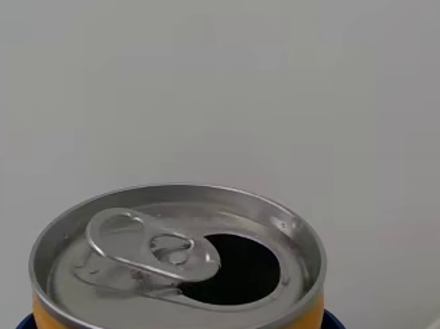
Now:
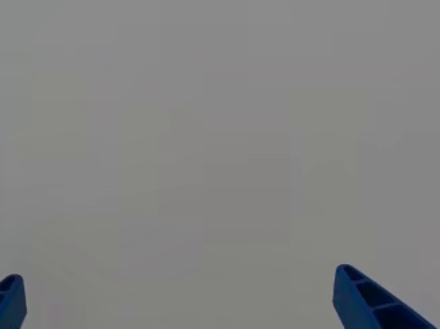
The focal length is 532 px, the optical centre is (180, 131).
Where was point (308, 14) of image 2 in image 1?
out of view
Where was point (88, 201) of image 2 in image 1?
[218, 86]
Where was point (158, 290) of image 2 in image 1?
[312, 173]
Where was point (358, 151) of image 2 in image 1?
out of view
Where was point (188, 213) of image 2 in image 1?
[340, 80]
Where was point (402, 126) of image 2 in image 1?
out of view
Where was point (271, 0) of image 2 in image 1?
out of view
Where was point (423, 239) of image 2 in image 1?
out of view
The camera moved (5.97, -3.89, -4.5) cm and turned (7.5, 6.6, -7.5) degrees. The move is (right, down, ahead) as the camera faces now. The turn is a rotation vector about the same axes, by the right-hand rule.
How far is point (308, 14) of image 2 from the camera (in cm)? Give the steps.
Match in image 1: out of view, so can't triangulate
Estimated depth ~ 37.2 cm
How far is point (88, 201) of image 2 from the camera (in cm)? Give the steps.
Match in image 1: (218, 86)
Lens distortion: small
Without the rotation = (218, 86) rotated by (-7.5, -6.6, 7.5) degrees = (158, 157)
Parallax in x = 158 - 88 = 70 px
Pixels from centre = 158 - 180 = -22 px
Depth = (focal length * move right - pixels from centre * move ahead) / parallax = (532 * 5.97 - (-22) * (-4.5)) / 70 = (3176.04 - 99) / 70 = 3077.04 / 70 = 44.0 cm
